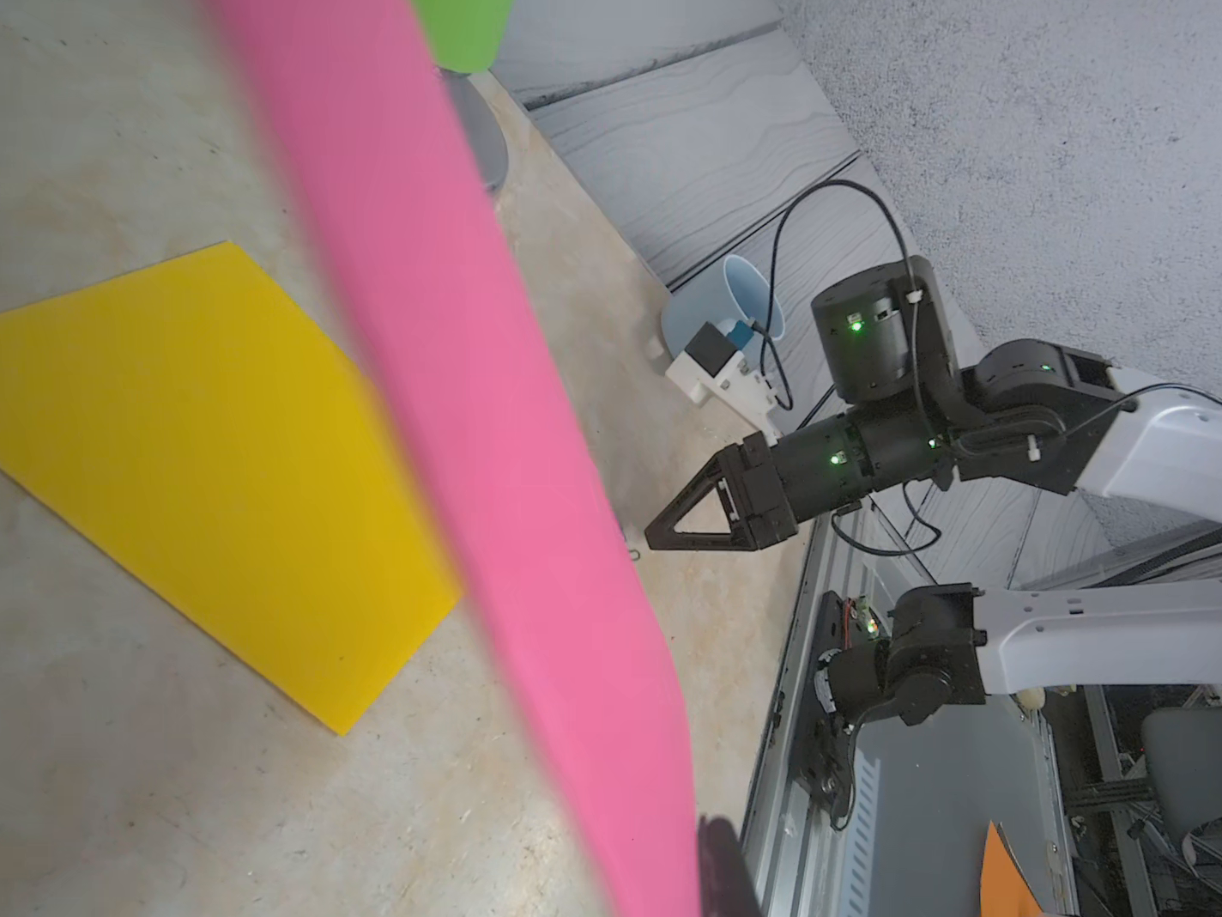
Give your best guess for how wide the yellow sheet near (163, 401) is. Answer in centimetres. 14.6 centimetres
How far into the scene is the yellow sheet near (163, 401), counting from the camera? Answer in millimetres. 259 millimetres
